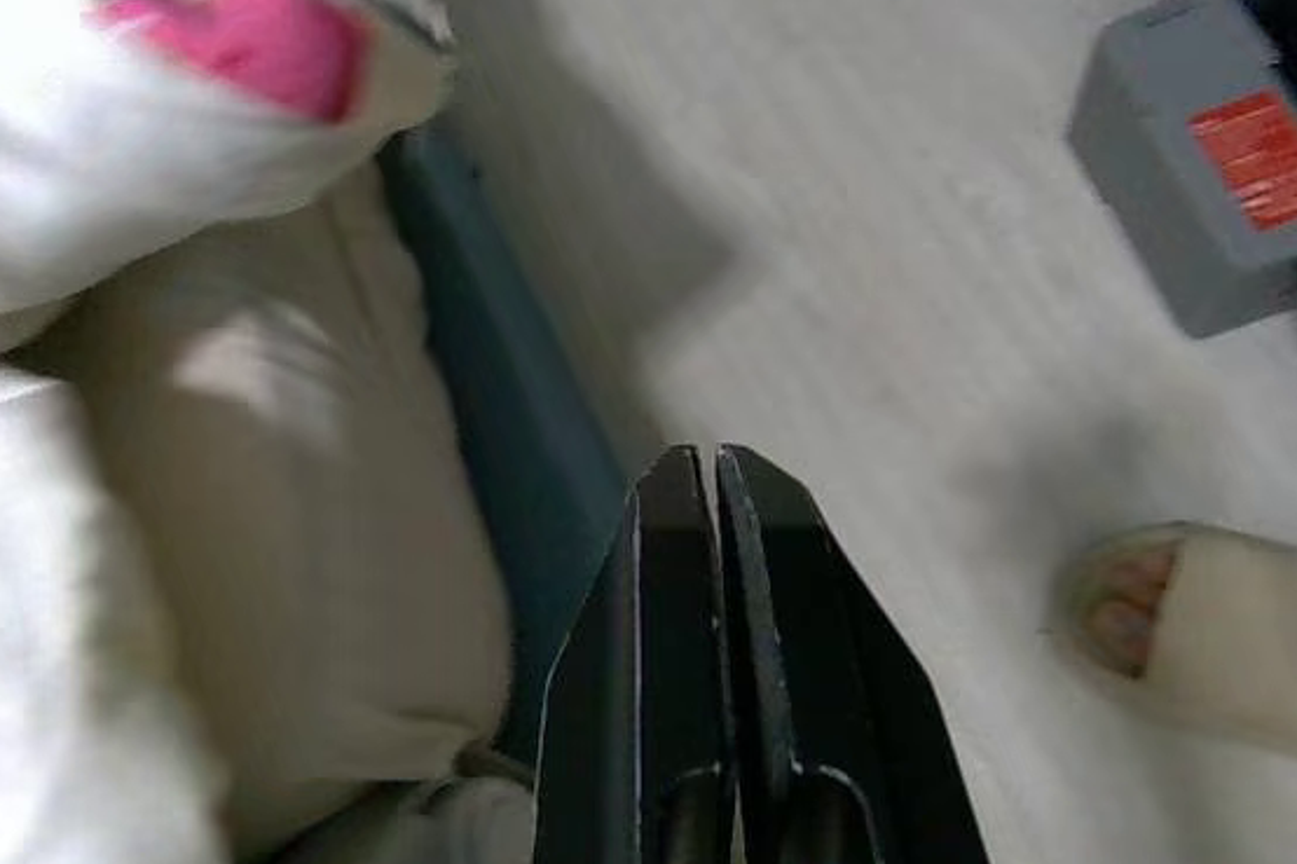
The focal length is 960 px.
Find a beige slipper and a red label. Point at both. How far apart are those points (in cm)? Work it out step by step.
Beige slipper: at (1220, 635), depth ~ 54.5 cm
Red label: at (1227, 153), depth ~ 56.1 cm
Gap across the image ~ 28.0 cm
Depth gap = 56.1 - 54.5 = 1.6 cm
Distance = sqrt(gap across the image**2 + depth gap**2) = sqrt(28.0**2 + 1.6**2) = 28.0 cm
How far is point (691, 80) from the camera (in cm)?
83.6
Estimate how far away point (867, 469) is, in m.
0.659
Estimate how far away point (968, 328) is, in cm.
68.3
